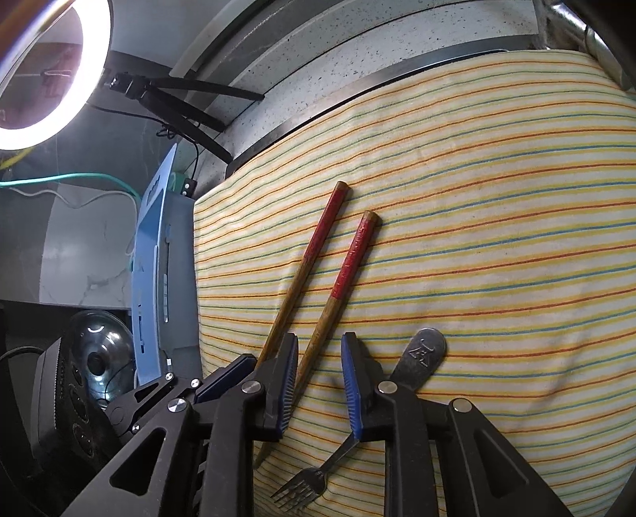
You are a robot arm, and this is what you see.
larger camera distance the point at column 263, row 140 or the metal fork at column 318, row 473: The point at column 263, row 140.
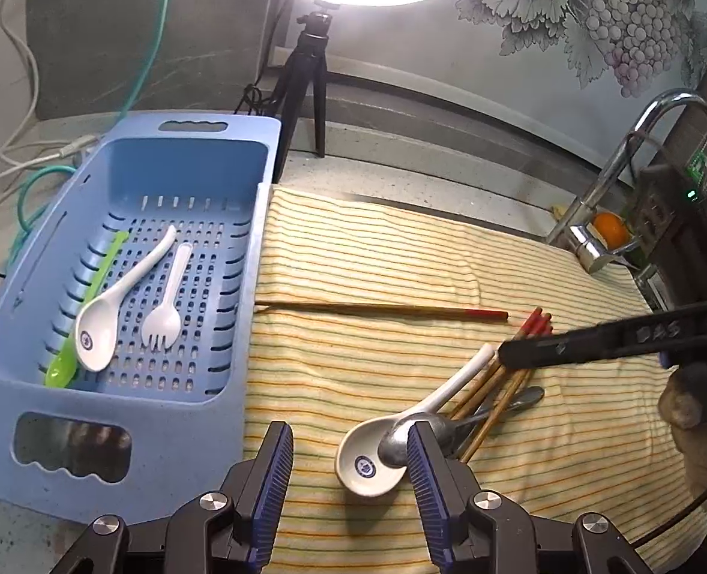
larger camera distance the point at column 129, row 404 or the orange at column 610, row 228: The orange at column 610, row 228.
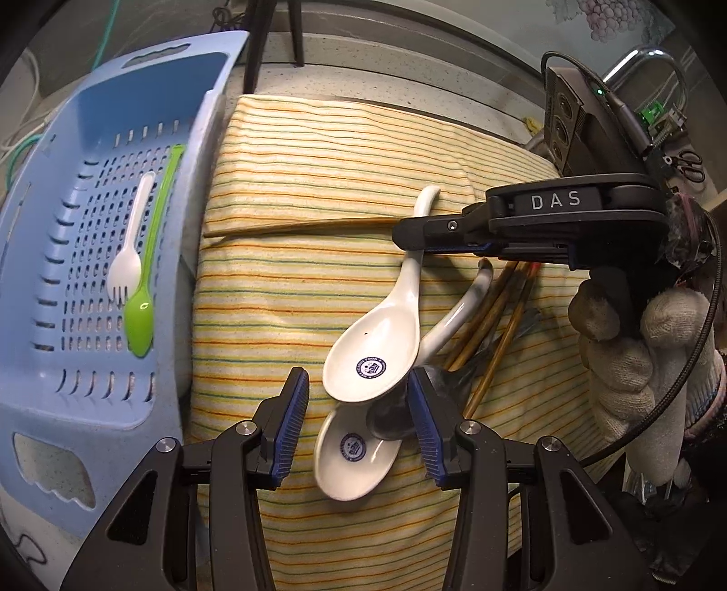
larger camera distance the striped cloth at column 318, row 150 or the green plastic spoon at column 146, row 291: The striped cloth.
